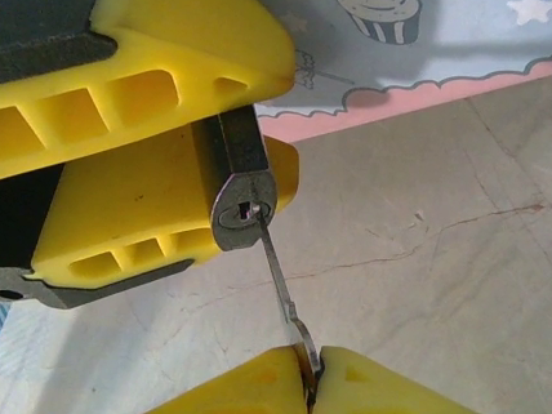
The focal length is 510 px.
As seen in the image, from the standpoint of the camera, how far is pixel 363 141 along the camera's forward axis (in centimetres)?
17.5

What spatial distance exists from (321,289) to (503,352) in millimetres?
67

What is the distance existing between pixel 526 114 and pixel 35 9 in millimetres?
111

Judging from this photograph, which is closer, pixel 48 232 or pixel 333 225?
pixel 48 232

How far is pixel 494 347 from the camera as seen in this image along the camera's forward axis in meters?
0.111

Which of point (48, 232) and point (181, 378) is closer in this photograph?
point (48, 232)

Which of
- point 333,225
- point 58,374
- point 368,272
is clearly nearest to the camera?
point 368,272

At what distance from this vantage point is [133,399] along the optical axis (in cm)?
25.0

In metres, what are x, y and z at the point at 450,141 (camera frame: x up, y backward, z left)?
(0.019, -0.142, -0.050)

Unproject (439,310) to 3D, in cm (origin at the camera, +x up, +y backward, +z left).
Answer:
(-2.6, -12.6, -4.1)

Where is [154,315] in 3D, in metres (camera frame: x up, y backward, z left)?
(-0.056, -0.267, 0.062)

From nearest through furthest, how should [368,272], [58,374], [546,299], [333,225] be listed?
[546,299] < [368,272] < [333,225] < [58,374]

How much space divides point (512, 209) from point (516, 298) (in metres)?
0.022

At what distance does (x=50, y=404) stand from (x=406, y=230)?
311mm

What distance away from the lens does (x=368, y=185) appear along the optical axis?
16.5 centimetres

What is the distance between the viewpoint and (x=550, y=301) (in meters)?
0.104

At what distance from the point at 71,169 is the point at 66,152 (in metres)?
0.041

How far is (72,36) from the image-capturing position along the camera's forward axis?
7.1cm

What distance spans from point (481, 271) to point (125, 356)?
0.214 metres

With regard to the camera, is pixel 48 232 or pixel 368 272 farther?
pixel 368 272

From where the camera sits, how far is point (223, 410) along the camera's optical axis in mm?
73

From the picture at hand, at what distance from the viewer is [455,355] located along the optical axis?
0.118m

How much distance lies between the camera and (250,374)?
0.081 metres
